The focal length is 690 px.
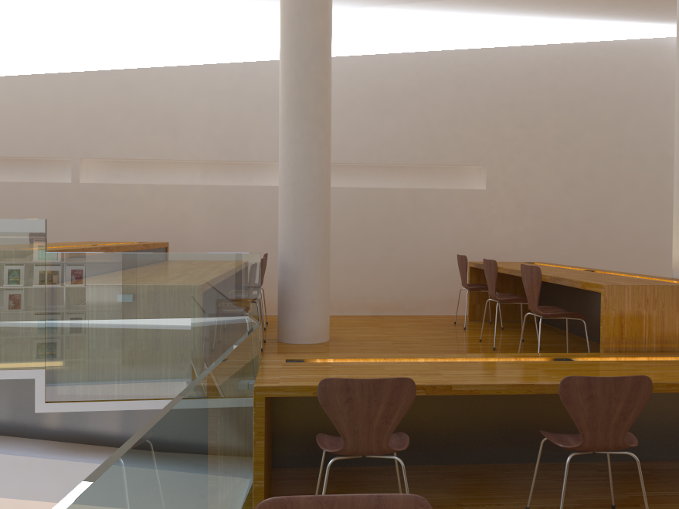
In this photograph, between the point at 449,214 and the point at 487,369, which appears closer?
the point at 487,369

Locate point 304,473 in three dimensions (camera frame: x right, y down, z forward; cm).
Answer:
(-18, 115, 360)

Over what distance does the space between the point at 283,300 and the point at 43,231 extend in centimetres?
231

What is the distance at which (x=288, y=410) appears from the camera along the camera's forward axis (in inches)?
145

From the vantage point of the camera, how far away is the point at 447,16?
733 cm

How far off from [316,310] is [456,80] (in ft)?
11.0

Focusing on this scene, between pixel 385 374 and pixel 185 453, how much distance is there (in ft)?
4.25

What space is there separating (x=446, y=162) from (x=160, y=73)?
3179mm

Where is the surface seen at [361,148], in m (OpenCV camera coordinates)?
(0.23, -1.14, 7.36)

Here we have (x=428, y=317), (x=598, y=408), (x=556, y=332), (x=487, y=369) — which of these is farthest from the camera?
(x=428, y=317)

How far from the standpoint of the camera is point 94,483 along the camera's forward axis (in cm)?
135

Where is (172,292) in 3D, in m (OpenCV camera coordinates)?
(-0.88, 0.20, 3.63)

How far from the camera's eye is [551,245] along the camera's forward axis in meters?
7.51

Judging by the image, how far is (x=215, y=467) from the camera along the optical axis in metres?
2.51

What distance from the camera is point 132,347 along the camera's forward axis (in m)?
3.61

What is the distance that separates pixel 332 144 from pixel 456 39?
1.83m

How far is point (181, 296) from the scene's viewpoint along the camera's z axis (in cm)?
364

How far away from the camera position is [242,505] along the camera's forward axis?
3128 millimetres

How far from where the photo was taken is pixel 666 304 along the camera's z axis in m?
3.83

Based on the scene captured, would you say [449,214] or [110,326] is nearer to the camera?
[110,326]

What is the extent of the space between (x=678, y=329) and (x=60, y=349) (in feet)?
11.1

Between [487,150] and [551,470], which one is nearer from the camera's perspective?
[551,470]

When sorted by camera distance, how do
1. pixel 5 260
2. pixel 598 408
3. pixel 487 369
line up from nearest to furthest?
pixel 598 408 < pixel 487 369 < pixel 5 260
